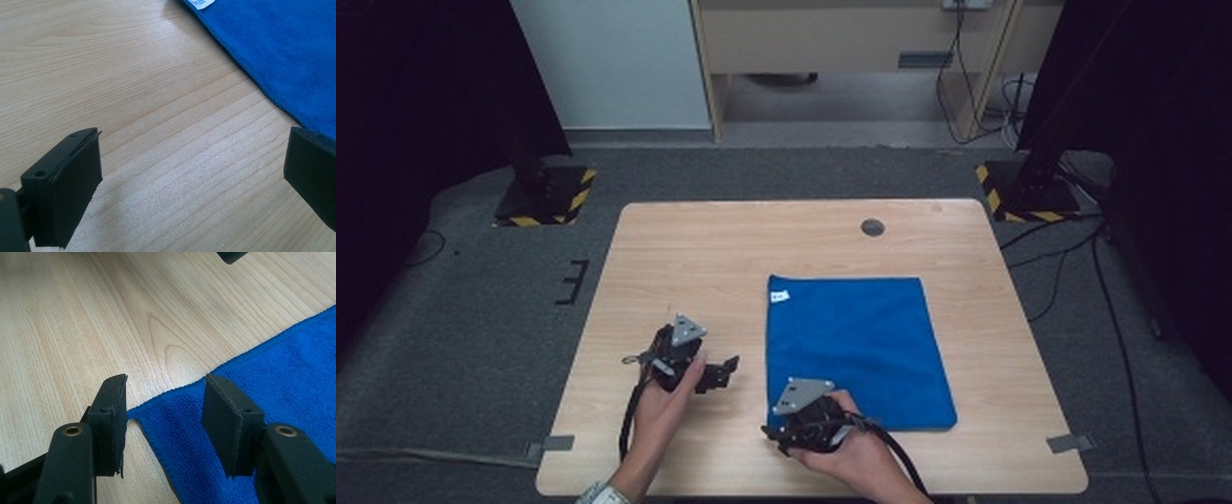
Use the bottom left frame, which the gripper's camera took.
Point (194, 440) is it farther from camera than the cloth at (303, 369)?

nope

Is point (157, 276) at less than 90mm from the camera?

nope

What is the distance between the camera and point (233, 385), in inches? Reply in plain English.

The distance from the camera to point (233, 385) is 3.6in.

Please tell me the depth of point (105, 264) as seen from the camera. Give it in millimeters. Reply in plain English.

The estimated depth of point (105, 264) from the camera is 185mm.

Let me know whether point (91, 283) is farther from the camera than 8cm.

yep

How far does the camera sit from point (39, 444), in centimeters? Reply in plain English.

Relative to the camera, point (39, 444) sits at a depth of 11.6cm.

